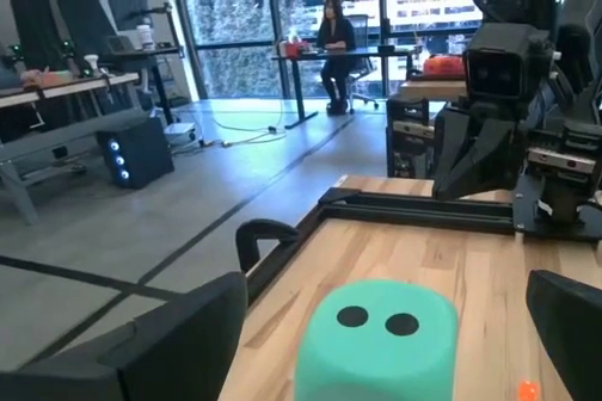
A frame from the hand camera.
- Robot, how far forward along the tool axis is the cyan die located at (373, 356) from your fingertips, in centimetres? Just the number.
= 5.6
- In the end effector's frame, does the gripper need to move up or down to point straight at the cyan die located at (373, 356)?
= down
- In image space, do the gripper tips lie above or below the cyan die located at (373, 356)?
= Above.
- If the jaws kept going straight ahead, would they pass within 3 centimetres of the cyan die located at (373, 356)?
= No.
